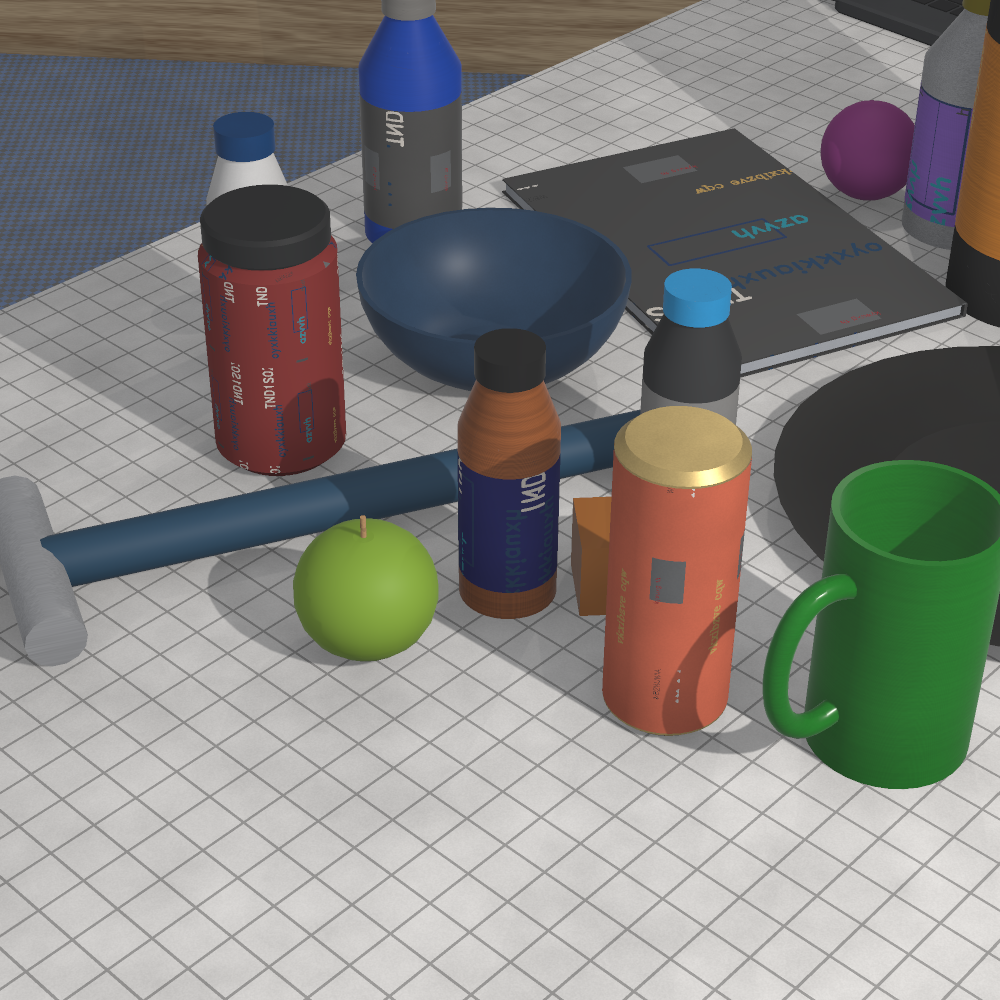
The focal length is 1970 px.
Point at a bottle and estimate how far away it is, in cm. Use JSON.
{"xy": [508, 479], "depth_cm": 83.1}
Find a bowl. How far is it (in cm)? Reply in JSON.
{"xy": [492, 288], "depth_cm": 108.5}
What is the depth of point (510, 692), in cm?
83.7
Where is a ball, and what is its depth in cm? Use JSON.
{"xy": [868, 150], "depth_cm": 116.2}
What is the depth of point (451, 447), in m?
0.985
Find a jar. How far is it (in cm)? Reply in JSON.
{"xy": [273, 328], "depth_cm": 90.8}
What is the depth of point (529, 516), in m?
0.845
